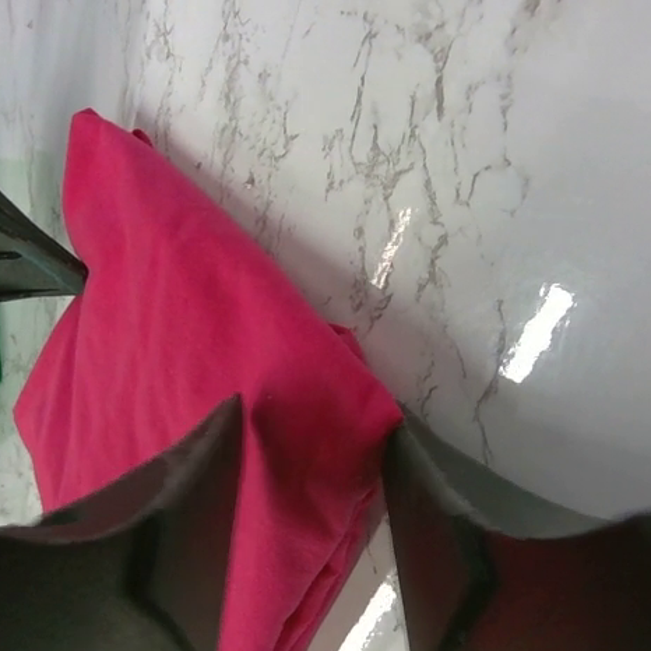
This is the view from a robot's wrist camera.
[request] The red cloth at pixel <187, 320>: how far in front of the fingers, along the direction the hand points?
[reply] About 4.3 cm.
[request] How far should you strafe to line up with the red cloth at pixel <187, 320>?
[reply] Should be 4.2 cm left.
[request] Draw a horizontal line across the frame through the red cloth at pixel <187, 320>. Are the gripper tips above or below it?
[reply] The gripper tips appear below the red cloth at pixel <187, 320> in the frame.
